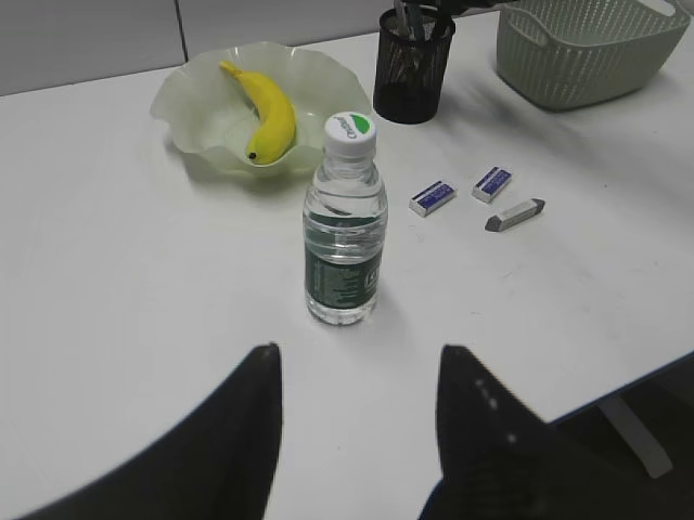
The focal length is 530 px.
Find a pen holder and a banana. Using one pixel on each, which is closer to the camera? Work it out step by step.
Pen holder: at (410, 65), depth ≈ 56.4 cm
Banana: at (273, 138), depth ≈ 50.8 cm
Depths: 50.8 < 56.4
Answer: banana
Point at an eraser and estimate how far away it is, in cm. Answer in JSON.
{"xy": [427, 200], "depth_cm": 50.9}
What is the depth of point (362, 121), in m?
0.317
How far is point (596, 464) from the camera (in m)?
0.074
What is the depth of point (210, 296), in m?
0.436
